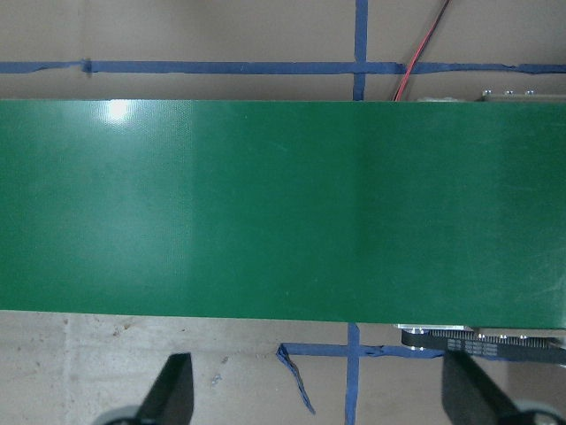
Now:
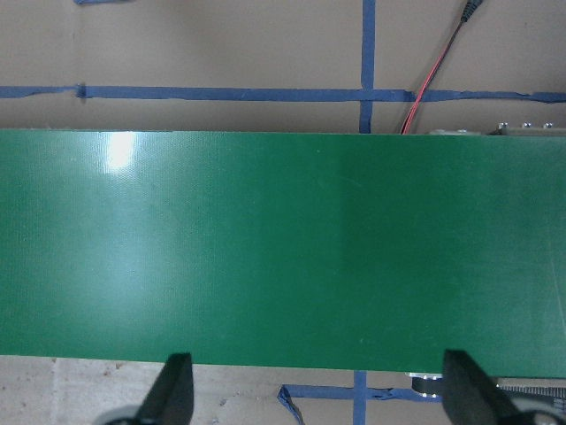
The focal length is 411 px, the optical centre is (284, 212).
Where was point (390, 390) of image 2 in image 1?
[382, 348]
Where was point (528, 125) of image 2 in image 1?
[510, 92]
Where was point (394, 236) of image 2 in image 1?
[384, 197]
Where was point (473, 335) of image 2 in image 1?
[457, 288]
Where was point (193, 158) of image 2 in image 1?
[195, 125]
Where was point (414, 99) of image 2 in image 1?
[404, 71]
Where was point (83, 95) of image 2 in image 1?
[89, 69]
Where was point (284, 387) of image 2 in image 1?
[282, 345]
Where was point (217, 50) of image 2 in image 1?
[216, 26]
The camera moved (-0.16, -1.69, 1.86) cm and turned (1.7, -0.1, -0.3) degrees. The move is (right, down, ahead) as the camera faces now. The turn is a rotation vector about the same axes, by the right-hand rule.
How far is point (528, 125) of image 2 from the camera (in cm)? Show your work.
Same point in image 1: (510, 92)
Lens distortion: small
With the camera's turn undone = (510, 92) rotated by (-1.7, 0.1, 0.3) degrees = (510, 106)
Parallax in y = 106 - 125 = -19 px
Pixels from centre = 106 - 212 = -106 px
Depth = (focal length * move down - pixels from centre * move ahead) / parallax = (411 * (-1.69) - (-106) * 1.86) / (-19) = (-694.59 - (-197.16)) / (-19) = -497.43 / (-19) = 26.2 cm
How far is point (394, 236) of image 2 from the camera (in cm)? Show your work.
Same point in image 1: (384, 197)
Lens distortion: small
With the camera's turn undone = (384, 197) rotated by (-1.7, 0.1, 0.3) degrees = (385, 210)
Parallax in y = 210 - 236 = -26 px
Pixels from centre = 210 - 212 = -2 px
Depth = (focal length * move down - pixels from centre * move ahead) / parallax = (411 * (-1.69) - (-2) * 1.86) / (-26) = (-694.59 - (-3.72)) / (-26) = -690.87 / (-26) = 26.6 cm
